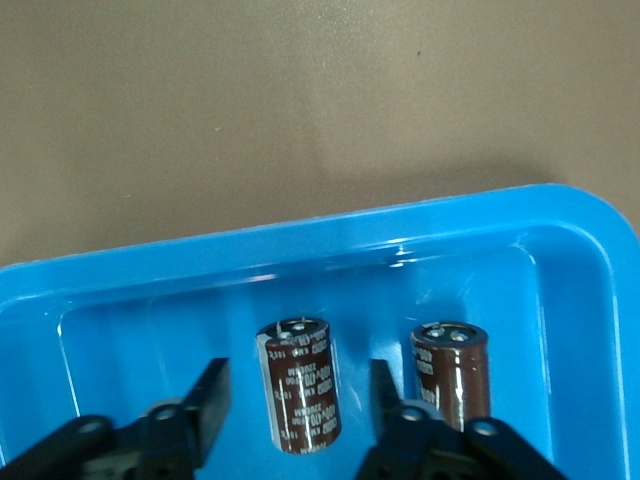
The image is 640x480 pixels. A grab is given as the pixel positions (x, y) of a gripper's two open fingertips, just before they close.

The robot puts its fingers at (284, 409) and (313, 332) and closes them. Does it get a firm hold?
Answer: No

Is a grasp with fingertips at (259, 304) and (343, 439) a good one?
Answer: Yes

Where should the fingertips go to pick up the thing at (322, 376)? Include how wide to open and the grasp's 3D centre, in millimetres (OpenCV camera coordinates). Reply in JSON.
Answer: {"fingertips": [[244, 377], [361, 365]], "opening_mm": 51, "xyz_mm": [-9, 55, 167]}

